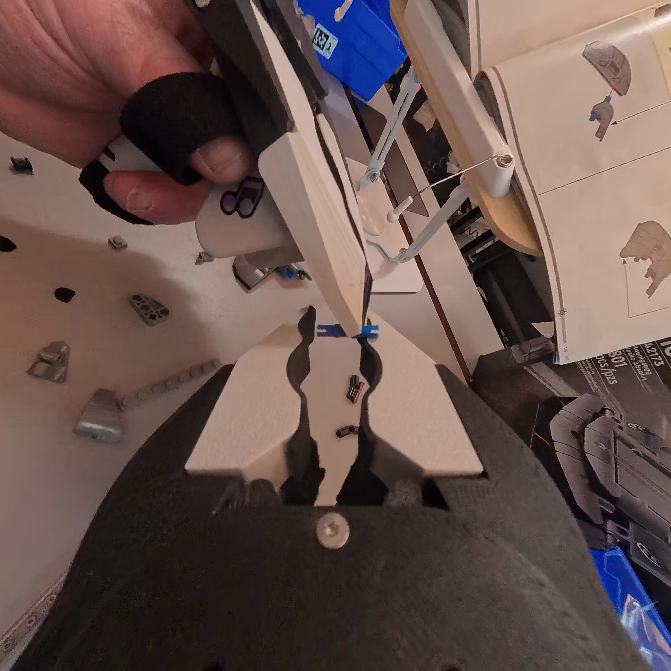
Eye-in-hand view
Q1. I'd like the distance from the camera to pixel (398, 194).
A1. 49.6 cm.

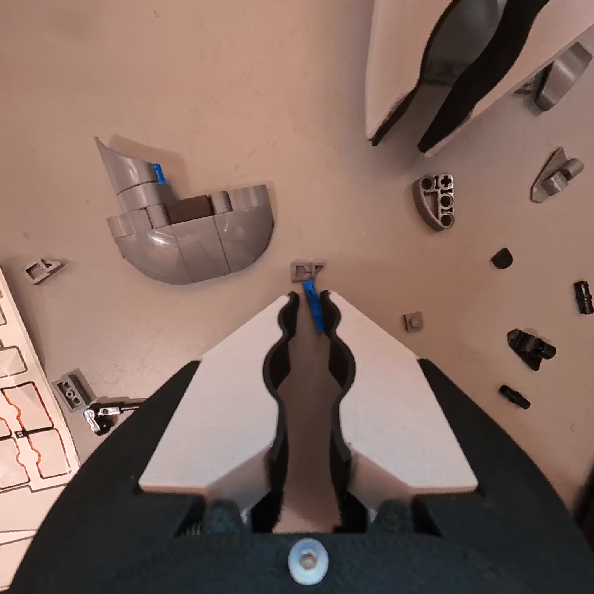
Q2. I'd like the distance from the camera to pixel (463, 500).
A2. 5.6 cm.

